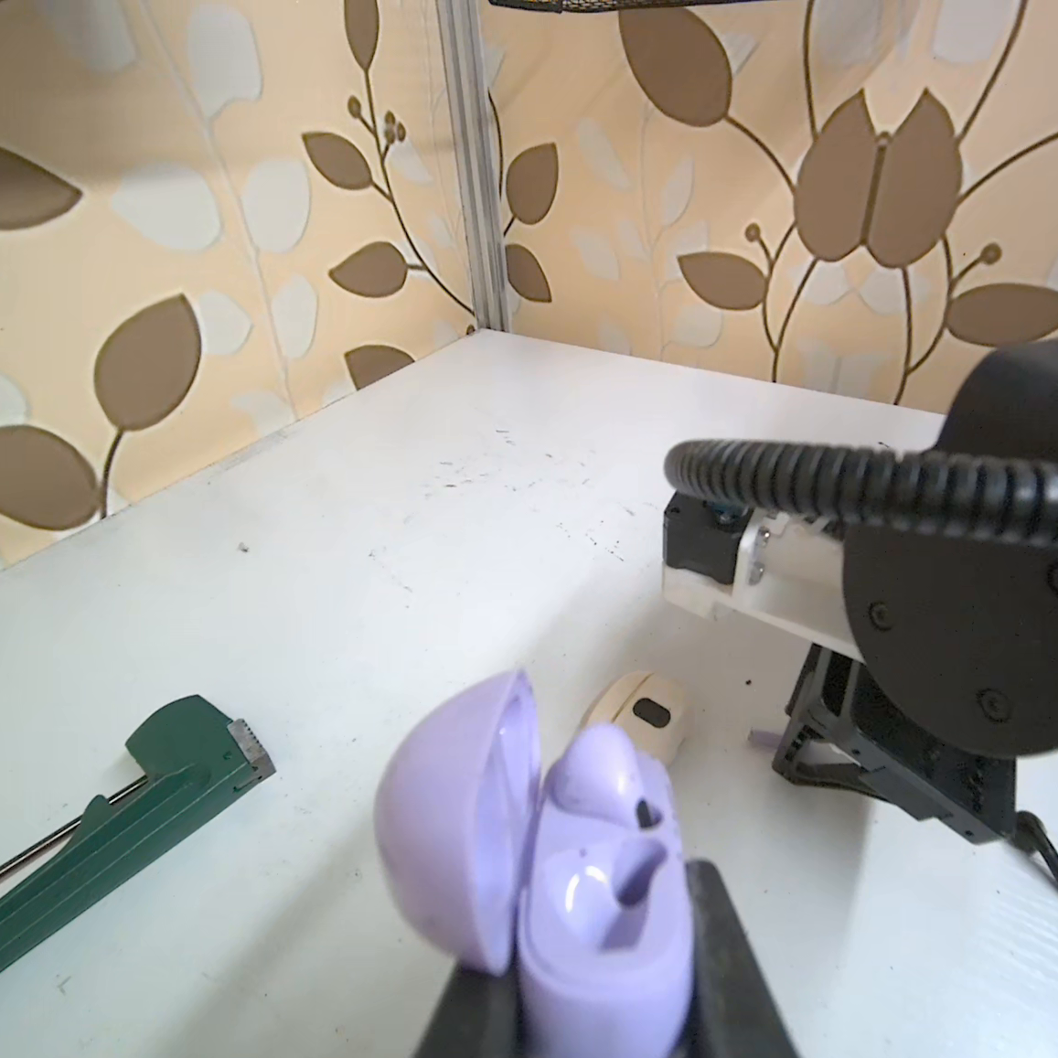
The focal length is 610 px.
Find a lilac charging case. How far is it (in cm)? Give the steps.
Location: (508, 870)
Edges: (458, 960), (672, 802)
Span in pixels = sqrt((672 - 458)^2 + (960 - 802)^2) = 266 px
Physical span: about 3.4 cm
Distance = focal length * physical span / span in pixels = 610 * 3.4 / 266 = 7.8 cm
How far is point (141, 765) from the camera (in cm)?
27.7
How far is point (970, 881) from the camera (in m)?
0.254
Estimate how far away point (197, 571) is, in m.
0.424
